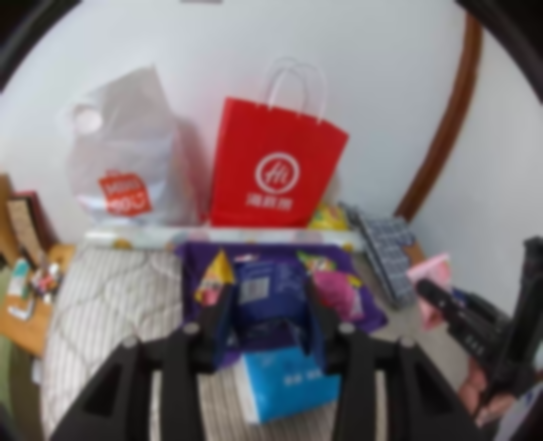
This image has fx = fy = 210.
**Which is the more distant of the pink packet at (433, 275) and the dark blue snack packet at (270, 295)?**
The pink packet

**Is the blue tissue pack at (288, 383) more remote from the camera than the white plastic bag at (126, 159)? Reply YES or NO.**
NO

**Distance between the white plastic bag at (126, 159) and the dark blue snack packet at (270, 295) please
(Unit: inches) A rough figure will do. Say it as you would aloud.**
Eleven inches

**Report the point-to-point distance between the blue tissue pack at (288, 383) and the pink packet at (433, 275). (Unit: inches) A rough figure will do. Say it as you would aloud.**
Seven inches

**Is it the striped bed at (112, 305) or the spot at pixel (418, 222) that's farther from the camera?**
The spot at pixel (418, 222)

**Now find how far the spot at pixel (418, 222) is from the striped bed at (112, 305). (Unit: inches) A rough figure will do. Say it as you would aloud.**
Thirty-six inches

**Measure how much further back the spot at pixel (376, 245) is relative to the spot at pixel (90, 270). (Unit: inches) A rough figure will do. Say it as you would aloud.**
Seven inches

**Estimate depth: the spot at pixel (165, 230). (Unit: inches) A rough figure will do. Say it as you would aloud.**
Thirteen inches

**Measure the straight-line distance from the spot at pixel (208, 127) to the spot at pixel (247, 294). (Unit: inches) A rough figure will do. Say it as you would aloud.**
Fifteen inches

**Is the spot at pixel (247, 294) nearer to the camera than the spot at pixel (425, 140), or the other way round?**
The spot at pixel (247, 294)

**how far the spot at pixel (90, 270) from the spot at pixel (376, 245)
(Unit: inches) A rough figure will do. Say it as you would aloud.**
Twenty-four inches

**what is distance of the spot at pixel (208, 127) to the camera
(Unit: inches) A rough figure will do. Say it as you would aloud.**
Fifteen inches

